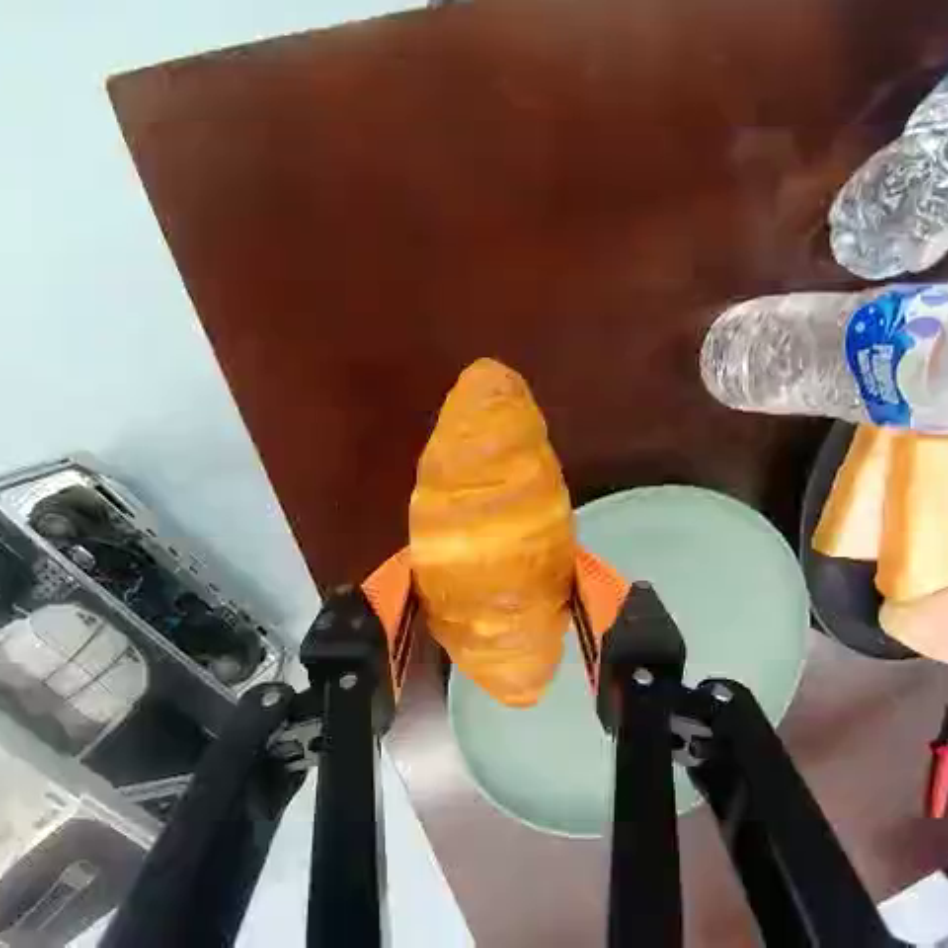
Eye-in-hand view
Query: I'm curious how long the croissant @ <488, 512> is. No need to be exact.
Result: 13 centimeters.
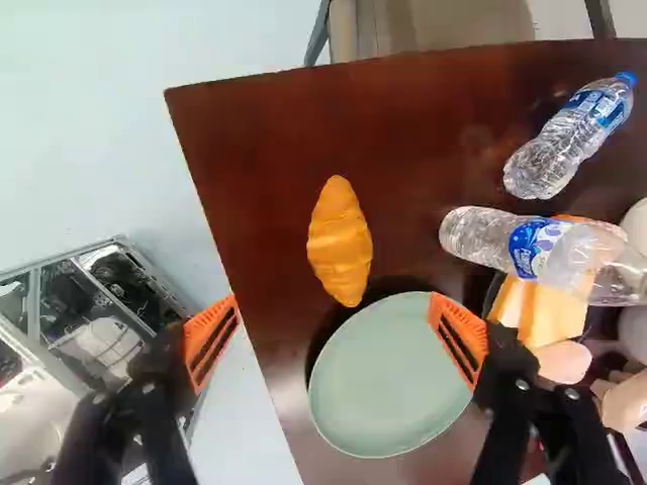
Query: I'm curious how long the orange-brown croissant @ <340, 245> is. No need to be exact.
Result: 12 centimeters.
